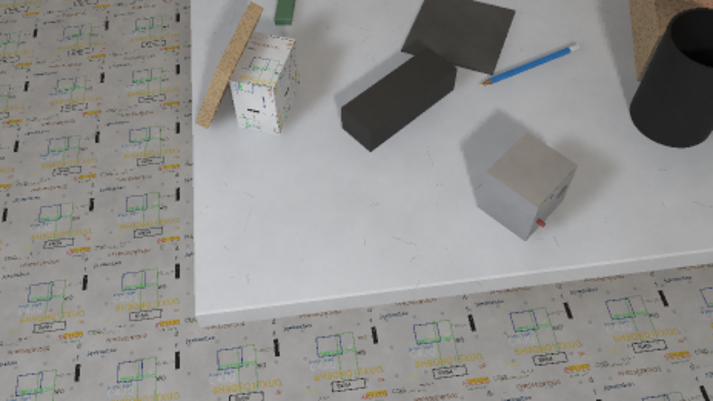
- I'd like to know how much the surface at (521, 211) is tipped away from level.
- approx. 90 deg
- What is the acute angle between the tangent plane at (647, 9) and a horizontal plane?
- approx. 89 deg
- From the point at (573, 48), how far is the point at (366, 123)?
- approx. 26.1 centimetres
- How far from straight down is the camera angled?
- approx. 32 deg
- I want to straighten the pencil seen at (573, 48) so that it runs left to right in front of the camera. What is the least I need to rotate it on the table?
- approx. 26 deg
